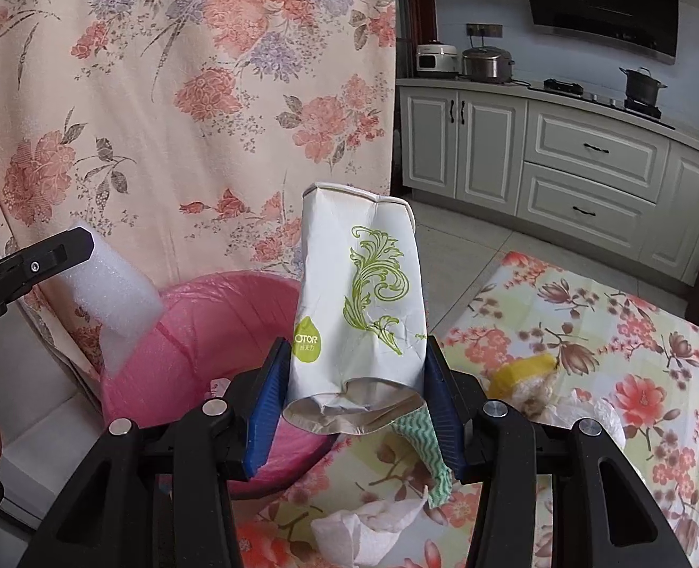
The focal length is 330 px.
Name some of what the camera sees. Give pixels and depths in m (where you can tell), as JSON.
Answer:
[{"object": "green-striped wrapper", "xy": [427, 457], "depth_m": 0.232}, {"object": "white plastic bag", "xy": [592, 414]}, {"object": "bin", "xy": [204, 335], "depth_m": 0.395}, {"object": "foam block", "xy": [110, 303], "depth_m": 0.160}, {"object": "floral tablecloth", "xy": [645, 393]}, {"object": "crumpled tissue", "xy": [366, 529], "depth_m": 0.169}]

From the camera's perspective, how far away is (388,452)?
0.864ft

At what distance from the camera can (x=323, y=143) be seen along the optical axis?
0.501m

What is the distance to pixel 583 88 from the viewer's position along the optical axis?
126.7 centimetres

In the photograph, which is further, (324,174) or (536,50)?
(536,50)

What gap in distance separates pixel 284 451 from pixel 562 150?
1.622 metres

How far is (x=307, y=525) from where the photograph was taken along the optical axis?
21.4 centimetres

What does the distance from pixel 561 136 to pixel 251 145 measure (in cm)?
145.2

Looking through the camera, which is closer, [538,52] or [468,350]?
[468,350]

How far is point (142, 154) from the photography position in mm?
312

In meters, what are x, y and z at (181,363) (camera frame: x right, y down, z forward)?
(-0.219, 0.106, 0.381)

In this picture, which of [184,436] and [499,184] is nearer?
[184,436]

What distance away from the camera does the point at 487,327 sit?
14.26 inches

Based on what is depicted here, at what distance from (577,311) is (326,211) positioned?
1.288 ft

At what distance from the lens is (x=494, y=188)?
159.2 centimetres

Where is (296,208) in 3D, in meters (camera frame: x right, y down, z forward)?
(-0.085, -0.120, 0.512)

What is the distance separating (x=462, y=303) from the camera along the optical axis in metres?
1.274

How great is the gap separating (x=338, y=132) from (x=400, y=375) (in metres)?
0.501
